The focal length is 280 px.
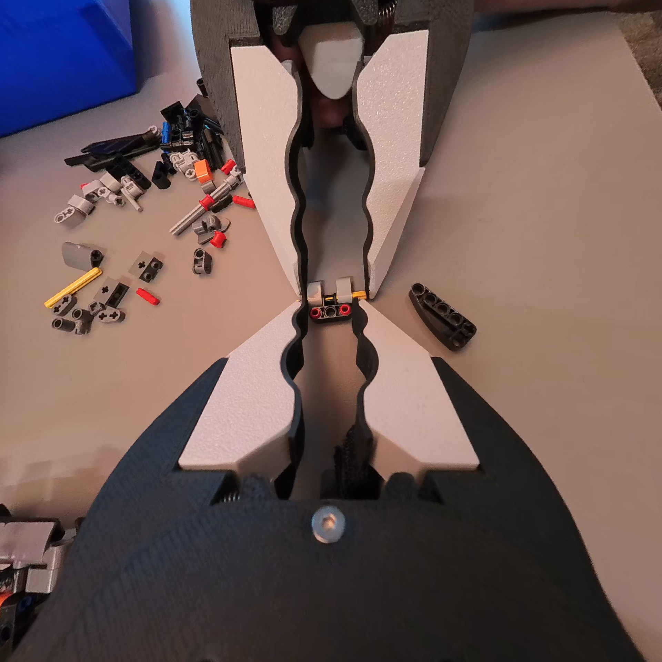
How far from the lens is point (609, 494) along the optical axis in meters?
0.12

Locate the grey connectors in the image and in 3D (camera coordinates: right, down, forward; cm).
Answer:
[343, 288], at (0.7, -2.3, 15.1)

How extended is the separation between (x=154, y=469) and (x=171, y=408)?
0.02 metres

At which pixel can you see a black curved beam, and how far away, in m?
(442, 315), 0.140 m

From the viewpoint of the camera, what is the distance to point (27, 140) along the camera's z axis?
221 millimetres

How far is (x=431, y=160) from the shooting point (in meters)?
0.17

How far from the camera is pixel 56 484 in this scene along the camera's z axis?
0.496 ft

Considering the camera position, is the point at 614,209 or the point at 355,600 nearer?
the point at 355,600

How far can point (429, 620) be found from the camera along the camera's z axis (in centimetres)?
3.9

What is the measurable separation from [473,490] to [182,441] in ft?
0.22

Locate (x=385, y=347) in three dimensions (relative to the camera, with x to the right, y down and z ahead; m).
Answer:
(0.019, 0.006, 0.099)

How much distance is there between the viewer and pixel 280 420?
0.07 metres

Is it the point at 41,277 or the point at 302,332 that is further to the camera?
the point at 41,277

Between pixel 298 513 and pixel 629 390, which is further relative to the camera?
pixel 629 390

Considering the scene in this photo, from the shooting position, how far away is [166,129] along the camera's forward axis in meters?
0.20

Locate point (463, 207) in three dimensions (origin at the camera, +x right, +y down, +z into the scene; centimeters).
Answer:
(7.8, -7.3, 16.3)

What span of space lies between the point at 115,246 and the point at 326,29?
0.570 ft

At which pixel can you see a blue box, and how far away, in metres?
(61,61), 0.188 metres

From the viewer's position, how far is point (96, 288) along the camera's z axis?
0.589ft

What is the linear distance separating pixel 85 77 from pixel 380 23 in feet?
0.76
